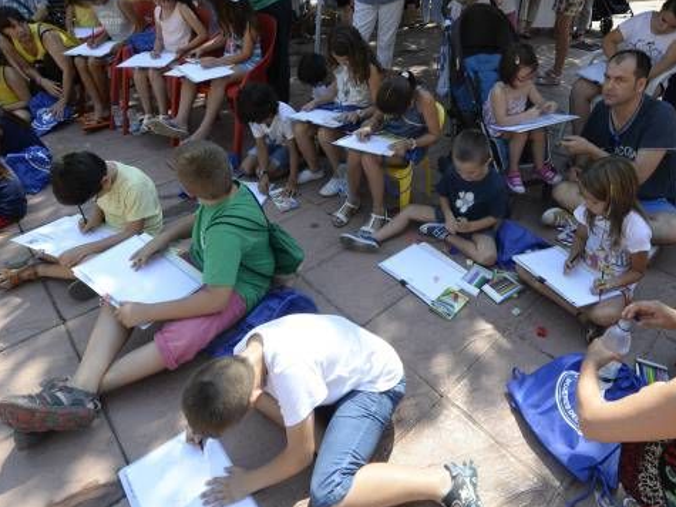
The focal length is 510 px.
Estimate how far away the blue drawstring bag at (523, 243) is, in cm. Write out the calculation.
Opposite edges: (496, 244), (549, 244)
Real size ≈ 30.8 cm
Size in pixels = 549 − 496 = 53 px
Distance = focal length × real size ÷ size in pixels = 510 × 30.8 ÷ 53 = 296.4 cm
